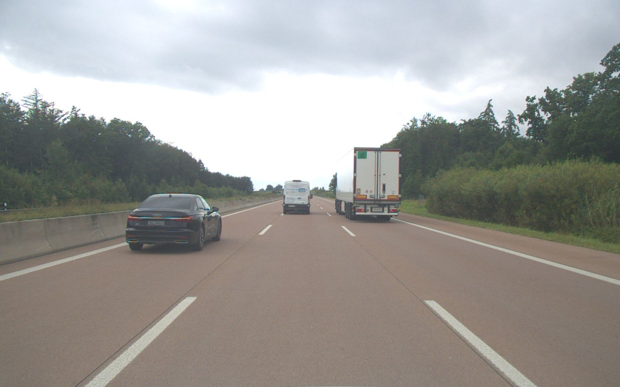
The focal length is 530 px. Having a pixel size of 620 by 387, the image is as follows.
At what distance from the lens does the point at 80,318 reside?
6.48 meters

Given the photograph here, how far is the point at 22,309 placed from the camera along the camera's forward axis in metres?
6.99

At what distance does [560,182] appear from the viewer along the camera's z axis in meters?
26.2

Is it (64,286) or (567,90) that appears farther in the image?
(567,90)

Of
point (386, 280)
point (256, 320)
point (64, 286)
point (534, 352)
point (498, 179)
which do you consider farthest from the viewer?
point (498, 179)

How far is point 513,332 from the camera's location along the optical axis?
19.7 feet

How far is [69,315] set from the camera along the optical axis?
258 inches

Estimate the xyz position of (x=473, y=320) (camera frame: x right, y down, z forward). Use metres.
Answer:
(2.01, 1.50, 6.51)

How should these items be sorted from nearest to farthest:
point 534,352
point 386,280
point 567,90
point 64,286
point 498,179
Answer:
point 534,352 < point 64,286 < point 386,280 < point 498,179 < point 567,90

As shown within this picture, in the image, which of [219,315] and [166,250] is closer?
[219,315]

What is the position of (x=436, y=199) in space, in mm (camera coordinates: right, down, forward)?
(11360, 509, 47384)

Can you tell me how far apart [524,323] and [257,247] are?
959 cm

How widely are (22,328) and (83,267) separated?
191 inches

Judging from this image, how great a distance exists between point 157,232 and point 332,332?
5933 millimetres

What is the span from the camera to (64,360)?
16.2ft

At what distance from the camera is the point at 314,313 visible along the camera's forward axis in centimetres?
681

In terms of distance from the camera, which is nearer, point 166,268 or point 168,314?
point 168,314

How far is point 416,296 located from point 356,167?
1981cm

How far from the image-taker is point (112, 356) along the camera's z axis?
5017 mm

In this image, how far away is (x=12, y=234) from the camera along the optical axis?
11.7 metres

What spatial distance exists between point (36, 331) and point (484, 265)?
352 inches

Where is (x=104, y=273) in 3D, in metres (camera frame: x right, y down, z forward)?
(-3.87, 1.45, 10.04)

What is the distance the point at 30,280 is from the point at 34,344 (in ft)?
14.3
